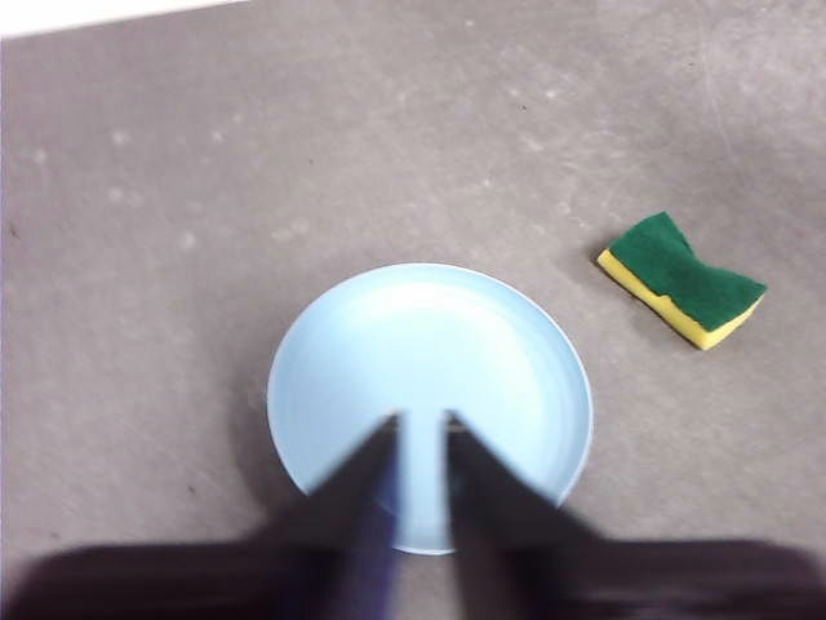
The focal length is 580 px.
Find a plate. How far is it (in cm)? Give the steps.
Position in the image: (430, 388)
Endpoints: (284, 467), (568, 339)
Span in the image = sqrt((568 - 284)**2 + (467 - 339)**2) = 312 px
Physical span ~ 20.0 cm
Distance from the camera = focal length * physical span / span in the image = 580 * 20.0 / 312 = 37.2 cm
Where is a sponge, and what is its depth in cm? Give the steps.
Position in the image: (682, 279)
Endpoints: (621, 234), (741, 324)
Span in the image = sqrt((741 - 621)**2 + (324 - 234)**2) = 150 px
Physical span ~ 10.4 cm
Distance from the camera = focal length * physical span / span in the image = 580 * 10.4 / 150 = 40.2 cm
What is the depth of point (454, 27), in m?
0.677
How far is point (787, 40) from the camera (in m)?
0.722
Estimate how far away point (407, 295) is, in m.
0.423
